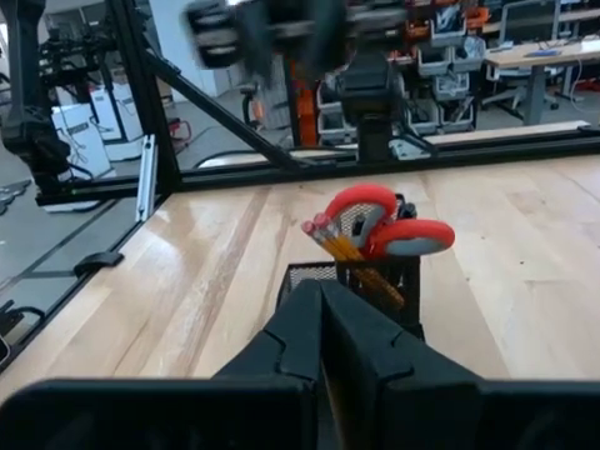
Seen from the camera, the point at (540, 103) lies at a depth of 7.8 feet.
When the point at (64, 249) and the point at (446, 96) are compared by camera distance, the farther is the point at (64, 249).
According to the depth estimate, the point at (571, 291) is 1.2 feet from the camera.
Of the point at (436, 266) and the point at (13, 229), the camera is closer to the point at (436, 266).
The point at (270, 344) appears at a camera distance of 0.2 feet.
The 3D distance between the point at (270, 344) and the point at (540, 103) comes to 9.1 feet.
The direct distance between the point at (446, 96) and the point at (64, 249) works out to 8.1 feet.
